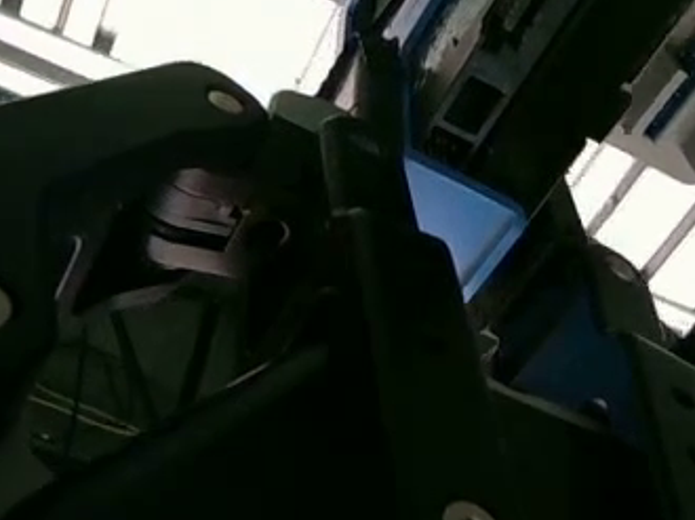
Which is farther away in this picture, the spot at pixel (x=156, y=1) or the spot at pixel (x=578, y=51)? -> The spot at pixel (x=156, y=1)
Is the spot at pixel (x=573, y=388) or is the spot at pixel (x=422, y=500) the farther one from the camera? -> The spot at pixel (x=573, y=388)
What's the camera depth reading for the spot at pixel (x=399, y=367)? -> 7.7 centimetres
Along the viewing direction, how far away is the spot at pixel (x=550, y=95)? -> 11.3 centimetres
Where along the depth axis is the spot at pixel (x=338, y=144), counting from the camera? -> 11.0 centimetres
Straight-line distance, the spot at pixel (x=399, y=367) to the spot at pixel (x=422, y=500)? -> 1.4 centimetres
